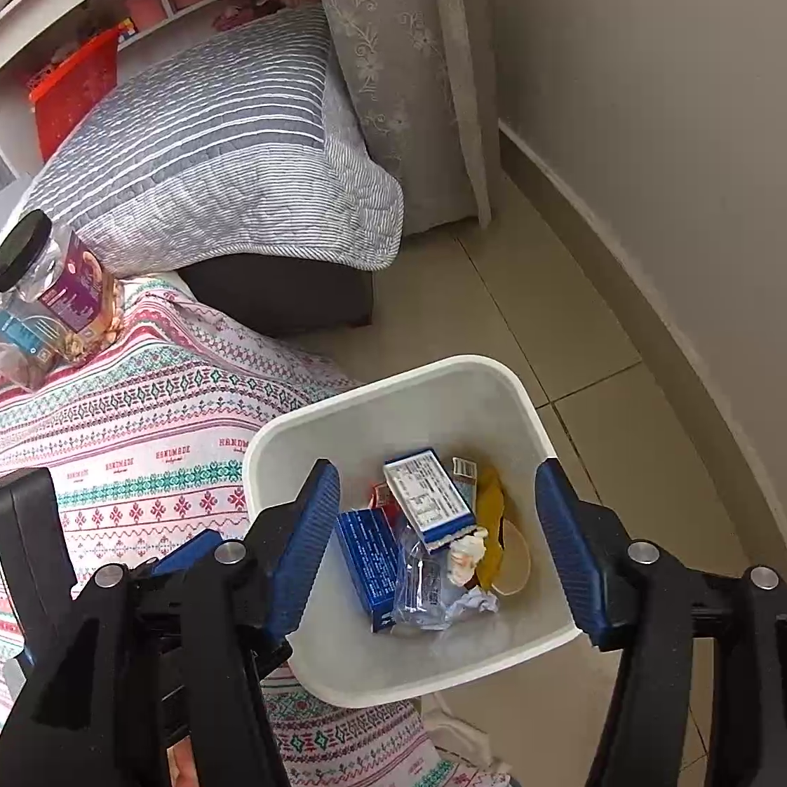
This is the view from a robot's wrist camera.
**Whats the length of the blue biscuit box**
4 in.

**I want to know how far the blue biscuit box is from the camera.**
It's 16 in away.

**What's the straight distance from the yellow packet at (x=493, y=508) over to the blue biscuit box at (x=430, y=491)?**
About 3 in.

